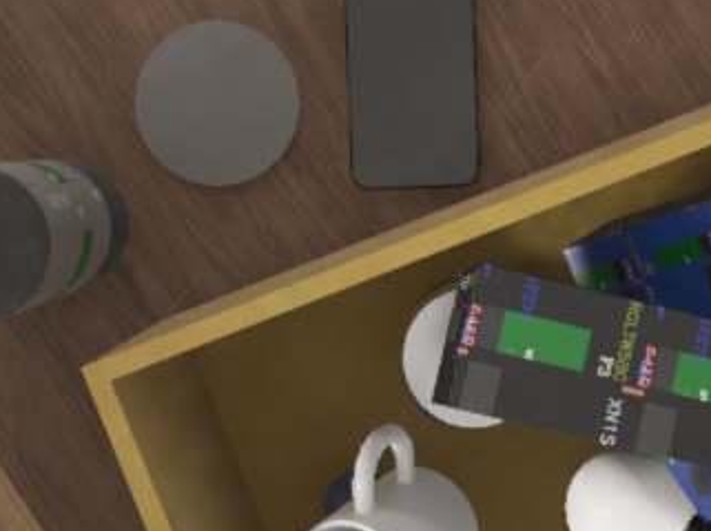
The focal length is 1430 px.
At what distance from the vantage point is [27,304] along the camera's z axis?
0.695m

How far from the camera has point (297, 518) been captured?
2.750 feet

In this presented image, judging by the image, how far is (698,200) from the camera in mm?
727

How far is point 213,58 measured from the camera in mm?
817
